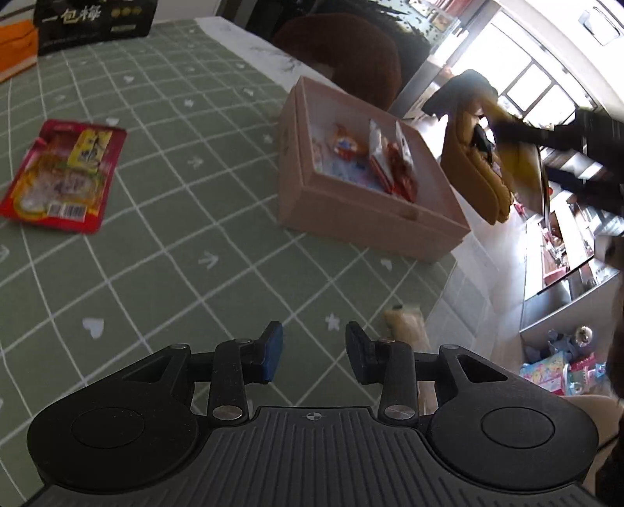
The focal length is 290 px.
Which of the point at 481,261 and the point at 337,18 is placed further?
the point at 337,18

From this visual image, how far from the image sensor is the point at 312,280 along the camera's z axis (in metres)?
0.245

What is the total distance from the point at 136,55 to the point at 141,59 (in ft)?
0.068

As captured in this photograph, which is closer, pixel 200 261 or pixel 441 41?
pixel 200 261

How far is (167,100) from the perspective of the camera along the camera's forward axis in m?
0.284

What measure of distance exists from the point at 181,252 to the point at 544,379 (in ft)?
7.058

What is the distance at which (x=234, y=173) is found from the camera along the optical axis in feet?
0.884

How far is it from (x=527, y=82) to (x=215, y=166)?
4.838 m

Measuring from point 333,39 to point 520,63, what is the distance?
13.195 feet

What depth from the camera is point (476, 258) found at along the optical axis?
0.404 metres

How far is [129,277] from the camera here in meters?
0.174

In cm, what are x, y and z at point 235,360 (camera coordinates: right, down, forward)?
(-2.4, 3.2, 8.5)

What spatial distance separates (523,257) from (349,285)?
11.337 ft

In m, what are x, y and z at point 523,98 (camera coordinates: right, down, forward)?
(3.135, -2.380, 2.975)

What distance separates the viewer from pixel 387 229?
271 millimetres

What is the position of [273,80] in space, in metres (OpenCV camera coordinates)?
(-0.064, -0.294, 0.418)

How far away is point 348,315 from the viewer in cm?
24.3

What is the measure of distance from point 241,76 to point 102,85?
216 millimetres

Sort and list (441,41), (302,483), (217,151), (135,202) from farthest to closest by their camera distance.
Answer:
(441,41)
(217,151)
(135,202)
(302,483)

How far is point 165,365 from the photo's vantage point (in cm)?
8.1

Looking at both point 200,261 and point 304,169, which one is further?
point 304,169

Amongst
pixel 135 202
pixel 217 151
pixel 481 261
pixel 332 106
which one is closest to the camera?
pixel 135 202

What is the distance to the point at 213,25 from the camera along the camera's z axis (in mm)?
462
